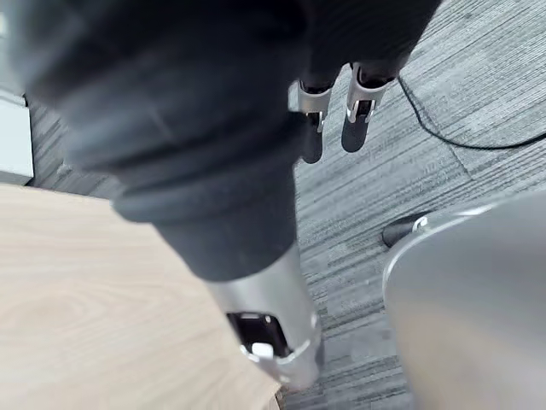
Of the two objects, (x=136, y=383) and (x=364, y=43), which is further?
(x=136, y=383)

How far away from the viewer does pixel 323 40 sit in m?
0.072

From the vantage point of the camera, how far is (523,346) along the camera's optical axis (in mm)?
107

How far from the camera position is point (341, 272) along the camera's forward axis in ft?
1.879

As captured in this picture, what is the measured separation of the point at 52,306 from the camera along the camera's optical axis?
307 millimetres

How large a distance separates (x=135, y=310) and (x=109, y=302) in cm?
4.2

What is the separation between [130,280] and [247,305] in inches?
16.06

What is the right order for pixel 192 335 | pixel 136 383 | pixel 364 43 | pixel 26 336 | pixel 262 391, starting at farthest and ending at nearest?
1. pixel 262 391
2. pixel 192 335
3. pixel 136 383
4. pixel 26 336
5. pixel 364 43

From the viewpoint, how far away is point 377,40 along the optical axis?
77mm

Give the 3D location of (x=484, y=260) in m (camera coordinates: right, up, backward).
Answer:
(0.102, -0.021, -0.119)

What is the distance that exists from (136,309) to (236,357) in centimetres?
25.0

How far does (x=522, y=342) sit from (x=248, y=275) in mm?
127

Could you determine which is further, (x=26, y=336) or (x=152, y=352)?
(x=152, y=352)

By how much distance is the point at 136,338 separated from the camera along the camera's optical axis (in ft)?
1.230

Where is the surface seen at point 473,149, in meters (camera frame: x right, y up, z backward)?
(0.399, 0.127, -0.493)

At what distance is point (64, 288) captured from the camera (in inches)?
12.94

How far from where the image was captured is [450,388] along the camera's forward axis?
121 mm

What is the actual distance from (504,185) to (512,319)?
0.496 m

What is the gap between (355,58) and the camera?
0.274ft

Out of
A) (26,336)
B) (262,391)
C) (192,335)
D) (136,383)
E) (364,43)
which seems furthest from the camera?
(262,391)

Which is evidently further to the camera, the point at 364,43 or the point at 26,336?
the point at 26,336

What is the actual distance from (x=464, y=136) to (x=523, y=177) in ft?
0.402

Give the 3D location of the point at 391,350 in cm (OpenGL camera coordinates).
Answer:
(25.2, -27.2, -51.6)
